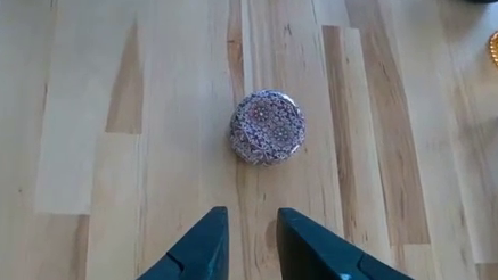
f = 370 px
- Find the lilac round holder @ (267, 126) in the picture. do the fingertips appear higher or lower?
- lower
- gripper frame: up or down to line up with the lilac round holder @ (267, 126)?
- down
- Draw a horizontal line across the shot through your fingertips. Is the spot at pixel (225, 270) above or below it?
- below
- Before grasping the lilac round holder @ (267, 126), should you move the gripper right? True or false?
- true
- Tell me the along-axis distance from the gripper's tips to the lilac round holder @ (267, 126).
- 200 mm
